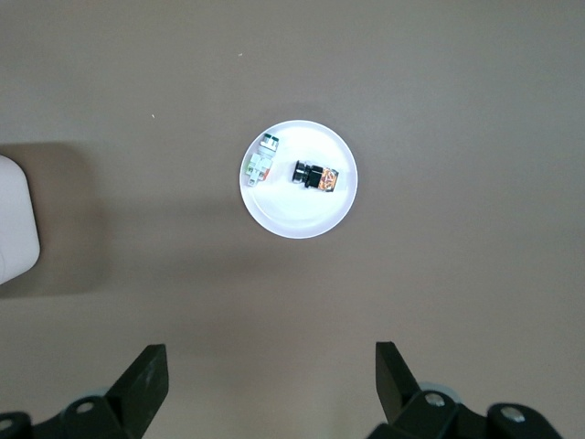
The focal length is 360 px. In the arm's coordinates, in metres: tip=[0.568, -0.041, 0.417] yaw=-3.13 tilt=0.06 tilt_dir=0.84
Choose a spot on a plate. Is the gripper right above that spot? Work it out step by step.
Plate: at (289, 209)
Spot straight below the gripper: (295, 216)
Offset right in the image ≈ -0.010 m
Offset up in the image ≈ 0.011 m
Image right, in the arm's axes = (cos(yaw), sin(yaw)) = (cos(-3.13), sin(-3.13)) = (-1.000, -0.012)
Image up, in the arm's axes = (-sin(yaw), cos(yaw)) = (0.012, -1.000)
Move = offset right · image right + offset up · image up = -0.010 · (-1.000, -0.012) + 0.011 · (0.012, -1.000) = (0.010, -0.011) m
New position = tip + move = (0.568, -0.041) + (0.010, -0.011) = (0.578, -0.052) m
Length of the move = √(0.010² + (-0.011)²) = 0.015 m
Lined up (within 0.02 m)? 0.015 < 0.02, so yes
